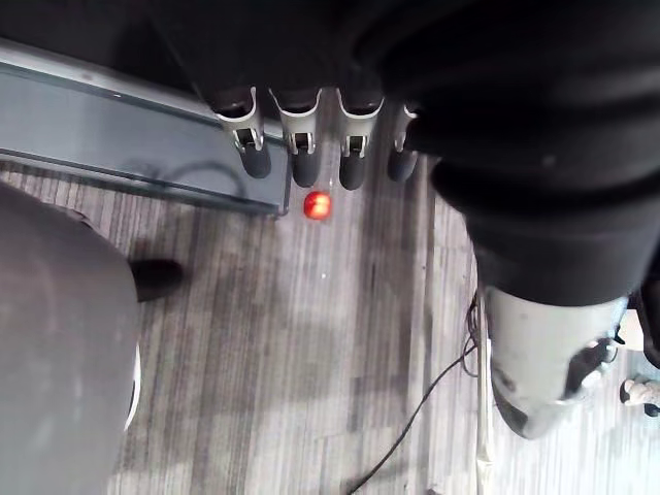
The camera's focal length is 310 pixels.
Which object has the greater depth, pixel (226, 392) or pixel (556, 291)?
Pixel (226, 392) sits farther back.
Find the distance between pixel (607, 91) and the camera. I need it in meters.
Pixel (607, 91) sits about 0.048 metres away.
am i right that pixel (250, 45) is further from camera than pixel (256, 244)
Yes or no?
no
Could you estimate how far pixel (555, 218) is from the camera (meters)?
About 0.062 metres from the camera.
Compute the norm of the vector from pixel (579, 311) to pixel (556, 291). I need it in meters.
I'd say 0.024 metres.
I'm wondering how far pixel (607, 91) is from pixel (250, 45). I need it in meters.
That's roughly 0.068 metres.
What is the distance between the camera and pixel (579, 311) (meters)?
It's about 0.098 metres away.
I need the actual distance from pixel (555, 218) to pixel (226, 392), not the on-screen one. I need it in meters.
About 0.674 metres, straight-line.
